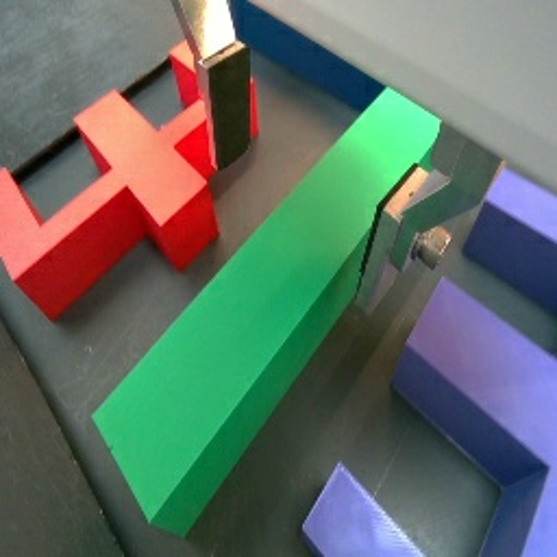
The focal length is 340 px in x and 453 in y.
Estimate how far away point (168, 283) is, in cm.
18.7
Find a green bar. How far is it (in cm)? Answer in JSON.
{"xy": [190, 410], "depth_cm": 11.8}
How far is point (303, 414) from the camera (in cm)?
15.1
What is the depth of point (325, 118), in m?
0.24
